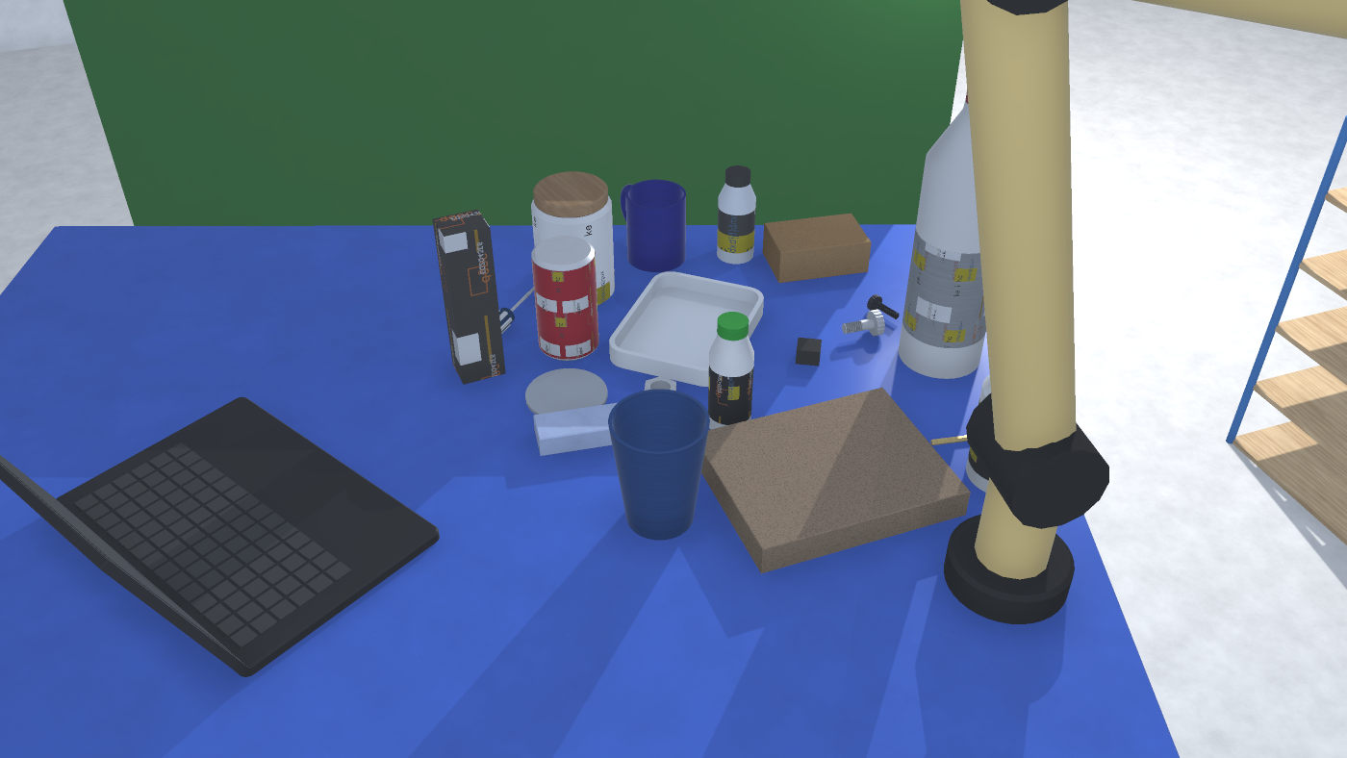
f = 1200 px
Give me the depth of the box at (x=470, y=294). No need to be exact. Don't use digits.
Four feet.
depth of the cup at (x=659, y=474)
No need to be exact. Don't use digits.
Three feet.
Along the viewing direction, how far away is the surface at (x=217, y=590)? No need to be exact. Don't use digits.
Three feet.
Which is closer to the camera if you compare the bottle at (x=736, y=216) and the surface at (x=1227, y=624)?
The bottle at (x=736, y=216).
